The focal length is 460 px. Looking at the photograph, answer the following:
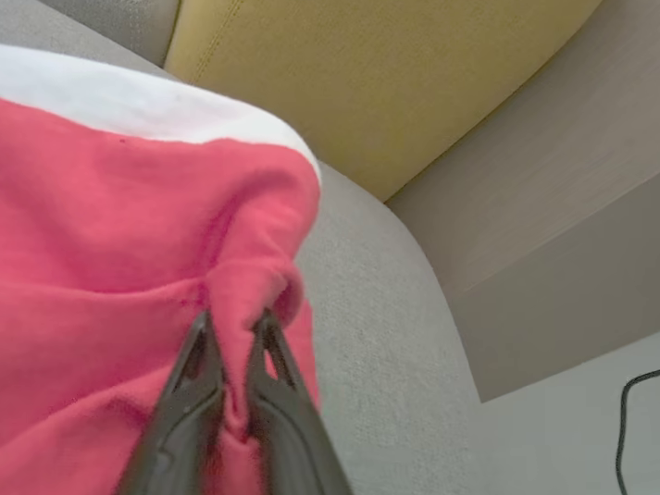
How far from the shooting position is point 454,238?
1.539 ft

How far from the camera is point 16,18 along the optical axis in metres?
0.252

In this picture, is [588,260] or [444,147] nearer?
[588,260]

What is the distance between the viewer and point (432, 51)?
0.424 metres

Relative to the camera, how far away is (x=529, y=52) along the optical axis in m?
0.440

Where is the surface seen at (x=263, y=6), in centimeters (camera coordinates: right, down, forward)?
(-5.6, -20.7, 38.7)

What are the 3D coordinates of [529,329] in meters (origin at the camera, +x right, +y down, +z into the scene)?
(0.186, 0.079, 0.490)

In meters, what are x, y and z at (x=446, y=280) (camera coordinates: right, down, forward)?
(0.105, 0.031, 0.460)

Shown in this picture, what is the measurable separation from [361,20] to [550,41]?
165 millimetres

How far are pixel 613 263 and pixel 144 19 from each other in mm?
497

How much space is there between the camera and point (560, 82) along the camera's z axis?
44.4cm

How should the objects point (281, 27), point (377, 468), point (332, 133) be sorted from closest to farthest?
point (377, 468)
point (281, 27)
point (332, 133)

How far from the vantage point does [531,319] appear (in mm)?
476

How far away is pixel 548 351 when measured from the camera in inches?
20.43

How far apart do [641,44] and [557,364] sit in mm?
311

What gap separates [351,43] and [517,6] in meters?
0.134

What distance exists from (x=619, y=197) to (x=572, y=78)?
123 mm

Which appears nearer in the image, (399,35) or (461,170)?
(399,35)

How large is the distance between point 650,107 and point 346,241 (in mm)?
235

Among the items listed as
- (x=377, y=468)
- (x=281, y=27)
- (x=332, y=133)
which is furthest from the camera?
(x=332, y=133)

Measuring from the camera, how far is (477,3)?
0.401m

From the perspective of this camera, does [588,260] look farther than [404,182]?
No

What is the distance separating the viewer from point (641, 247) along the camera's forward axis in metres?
0.416
